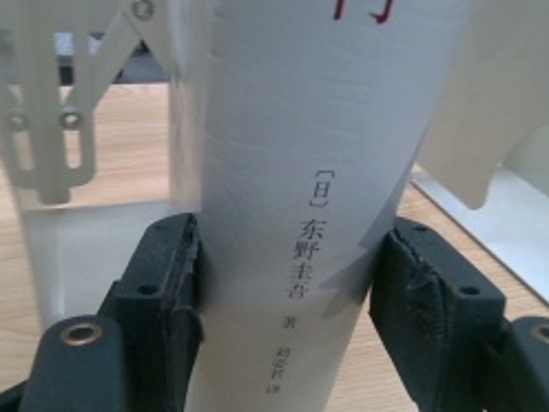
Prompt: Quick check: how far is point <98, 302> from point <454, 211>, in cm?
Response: Measured point to point, point <98, 302> and point <454, 211> are 21.0 cm apart.

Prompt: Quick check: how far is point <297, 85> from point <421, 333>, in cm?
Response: Measured point to point, point <297, 85> and point <421, 333> are 4.5 cm apart.

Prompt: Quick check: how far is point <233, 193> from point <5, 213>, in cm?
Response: Measured point to point, point <233, 193> and point <5, 213> are 20.3 cm apart.

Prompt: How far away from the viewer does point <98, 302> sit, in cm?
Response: The estimated depth of point <98, 302> from the camera is 19.2 cm.

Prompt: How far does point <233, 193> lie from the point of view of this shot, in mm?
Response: The distance from the camera to point <233, 193> is 76 mm.

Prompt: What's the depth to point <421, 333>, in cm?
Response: The range from the camera to point <421, 333> is 8.0 cm.

